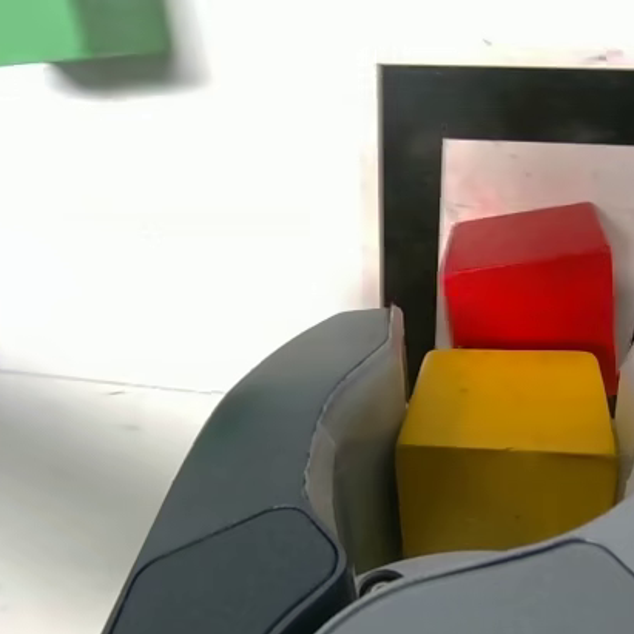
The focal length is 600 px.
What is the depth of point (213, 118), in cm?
17.3
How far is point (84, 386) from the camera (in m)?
0.233
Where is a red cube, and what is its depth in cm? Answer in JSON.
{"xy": [526, 276], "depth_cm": 14.0}
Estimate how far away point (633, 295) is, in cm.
18.1
